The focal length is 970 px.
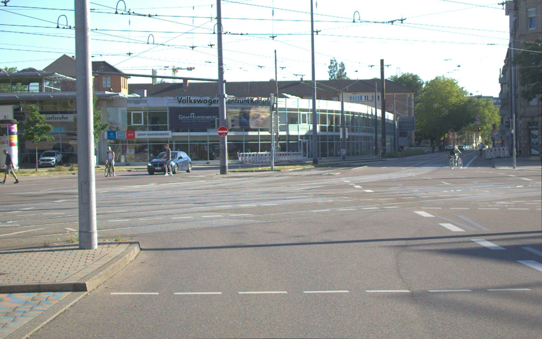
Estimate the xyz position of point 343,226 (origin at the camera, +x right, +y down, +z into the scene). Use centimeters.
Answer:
(146, 118, 1897)

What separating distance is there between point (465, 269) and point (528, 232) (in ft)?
18.5

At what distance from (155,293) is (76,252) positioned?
10.4ft

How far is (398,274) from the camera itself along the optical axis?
40.9 ft

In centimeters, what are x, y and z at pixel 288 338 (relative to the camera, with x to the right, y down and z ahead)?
(16, 141, 801)

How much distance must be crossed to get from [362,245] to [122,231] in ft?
15.7

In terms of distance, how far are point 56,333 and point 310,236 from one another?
9.39 m

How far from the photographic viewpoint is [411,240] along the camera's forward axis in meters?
16.8

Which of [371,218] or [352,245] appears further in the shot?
[371,218]

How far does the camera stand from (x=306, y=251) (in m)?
14.8

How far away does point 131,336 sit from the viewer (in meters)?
8.06

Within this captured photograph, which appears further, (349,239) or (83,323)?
(349,239)

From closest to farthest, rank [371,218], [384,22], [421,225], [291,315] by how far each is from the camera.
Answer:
[291,315] → [421,225] → [371,218] → [384,22]

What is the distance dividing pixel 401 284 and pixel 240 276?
78.5 inches

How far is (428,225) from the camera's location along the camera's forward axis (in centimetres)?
1932

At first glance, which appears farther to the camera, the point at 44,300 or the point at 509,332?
the point at 44,300

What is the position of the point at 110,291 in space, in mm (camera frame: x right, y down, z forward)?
(-1729, 1354, 10534)

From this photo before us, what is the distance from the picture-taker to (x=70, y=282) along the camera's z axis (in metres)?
10.4

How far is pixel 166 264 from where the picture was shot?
13008 millimetres

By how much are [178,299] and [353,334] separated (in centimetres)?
248

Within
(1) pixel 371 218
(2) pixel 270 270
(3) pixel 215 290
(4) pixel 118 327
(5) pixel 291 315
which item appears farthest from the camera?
(1) pixel 371 218

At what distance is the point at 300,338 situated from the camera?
26.6ft

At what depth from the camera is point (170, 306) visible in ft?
31.7
